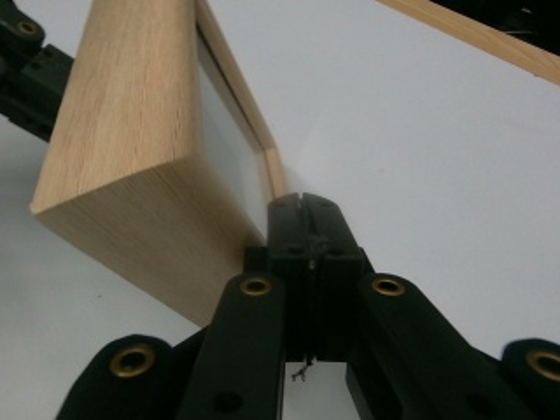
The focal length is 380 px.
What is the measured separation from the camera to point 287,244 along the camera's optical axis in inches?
3.34

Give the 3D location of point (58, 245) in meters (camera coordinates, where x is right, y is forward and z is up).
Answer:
(-0.112, 0.187, -0.018)

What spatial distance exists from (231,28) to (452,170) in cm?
22.5

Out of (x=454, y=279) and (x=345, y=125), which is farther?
(x=345, y=125)

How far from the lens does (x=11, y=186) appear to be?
208 mm

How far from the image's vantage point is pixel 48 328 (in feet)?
0.529

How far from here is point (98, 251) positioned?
0.252 feet

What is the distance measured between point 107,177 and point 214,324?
0.031 m

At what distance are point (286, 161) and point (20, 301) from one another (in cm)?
15.7

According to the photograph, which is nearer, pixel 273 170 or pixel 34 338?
pixel 34 338

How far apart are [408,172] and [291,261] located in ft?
0.585

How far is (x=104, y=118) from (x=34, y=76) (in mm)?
55

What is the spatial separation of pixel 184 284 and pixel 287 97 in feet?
0.694

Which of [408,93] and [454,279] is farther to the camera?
[408,93]

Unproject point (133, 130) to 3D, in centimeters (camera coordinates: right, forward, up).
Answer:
(-2.7, 6.9, 1.5)

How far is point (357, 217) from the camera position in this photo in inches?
8.35

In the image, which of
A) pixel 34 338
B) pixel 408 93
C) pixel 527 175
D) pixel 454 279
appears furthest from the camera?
pixel 408 93

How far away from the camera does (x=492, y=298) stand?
187mm

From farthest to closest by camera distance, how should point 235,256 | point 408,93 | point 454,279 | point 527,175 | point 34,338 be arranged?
point 408,93 → point 527,175 → point 454,279 → point 34,338 → point 235,256

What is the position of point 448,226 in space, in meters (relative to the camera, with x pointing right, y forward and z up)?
(0.093, 0.213, -0.009)

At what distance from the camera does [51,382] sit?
5.83 inches

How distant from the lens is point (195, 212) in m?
0.074

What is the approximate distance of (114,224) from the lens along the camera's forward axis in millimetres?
72
